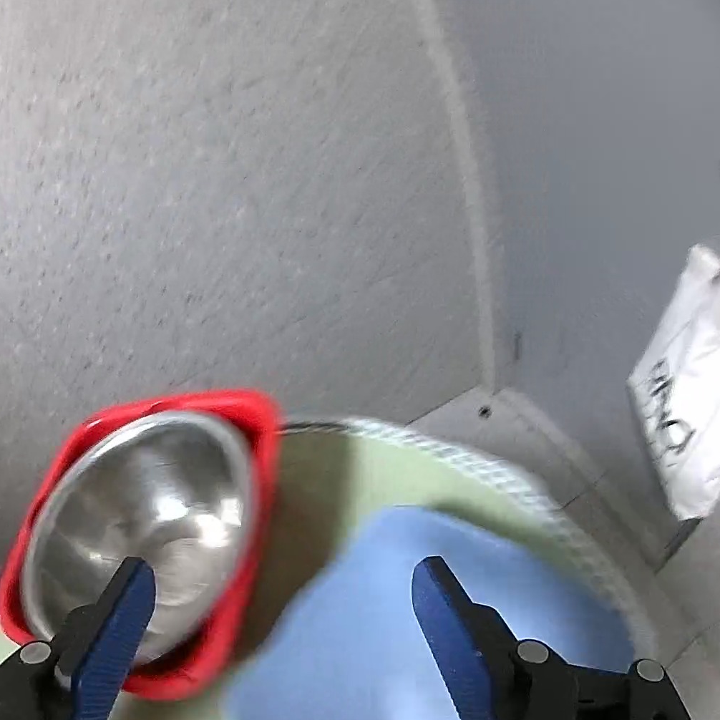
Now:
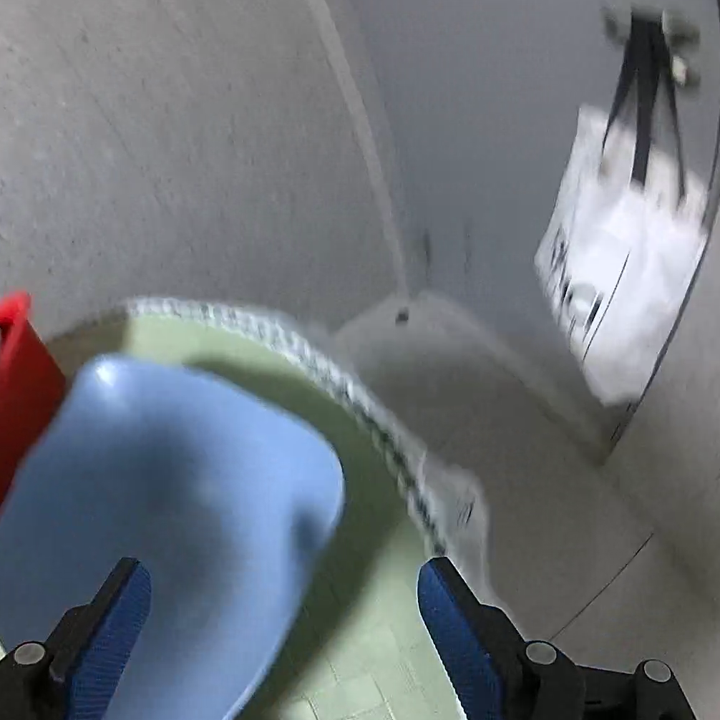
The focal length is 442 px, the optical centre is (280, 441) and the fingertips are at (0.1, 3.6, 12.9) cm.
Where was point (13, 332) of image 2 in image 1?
[271, 445]
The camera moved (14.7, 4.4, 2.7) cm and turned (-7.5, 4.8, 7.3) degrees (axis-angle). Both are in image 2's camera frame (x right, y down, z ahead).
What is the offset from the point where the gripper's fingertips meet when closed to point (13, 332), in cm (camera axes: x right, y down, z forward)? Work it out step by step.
Same point in image 1: (271, 445)
Lens distortion: too large to triangulate
Estimated depth ≈ 24.8 cm
Right of the camera ≈ -17.7 cm
Down from the camera ≈ -7.3 cm
From the fingertips = (right, down, depth) − fingertips = (-17.7, -7.3, 24.8) − (0.1, 3.6, 12.9) = (-17.8, -10.9, 11.9) cm
Would closing now pinch that exact spot? no
